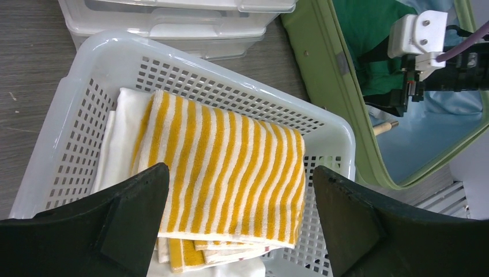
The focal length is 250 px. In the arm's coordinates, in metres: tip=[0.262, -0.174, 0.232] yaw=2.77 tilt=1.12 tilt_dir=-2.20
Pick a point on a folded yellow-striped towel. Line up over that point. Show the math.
Folded yellow-striped towel: at (219, 145)
Going straight down, the gripper lands at: (184, 177)
Gap right in the image ≈ 0.032 m
Gap up in the image ≈ 0.035 m
Image right, in the arm's axes = (cos(yaw), sin(yaw)) = (cos(2.77), sin(2.77)) = (-0.932, 0.363)
Image up, in the arm's axes = (-sin(yaw), cos(yaw)) = (-0.363, -0.932)
Move = gap right × image right + gap up × image up = 0.032 × (-0.932, 0.363) + 0.035 × (-0.363, -0.932) = (-0.043, -0.021) m
Target = tip + move = (0.262, -0.174) + (-0.043, -0.021) = (0.219, -0.195) m
Distance to move = √((-0.043)² + (-0.021)²) = 0.048 m
Lined up to begin with (within 0.02 m)? 0.048 ≥ 0.02, so no
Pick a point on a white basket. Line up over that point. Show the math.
White basket: at (341, 139)
Going straight down, the gripper lands at: (184, 177)
Gap right in the image ≈ 0.214 m
Gap up in the image ≈ 0.056 m
Image right, in the arm's axes = (cos(yaw), sin(yaw)) = (cos(2.77), sin(2.77)) = (-0.932, 0.363)
Image up, in the arm's axes = (-sin(yaw), cos(yaw)) = (-0.363, -0.932)
Move = gap right × image right + gap up × image up = 0.214 × (-0.932, 0.363) + 0.056 × (-0.363, -0.932) = (-0.220, 0.025) m
Target = tip + move = (0.262, -0.174) + (-0.220, 0.025) = (0.042, -0.149) m
Distance to move = √((-0.220)² + 0.025²) = 0.221 m
Lined up to begin with (within 0.02 m)? 0.221 ≥ 0.02, so no
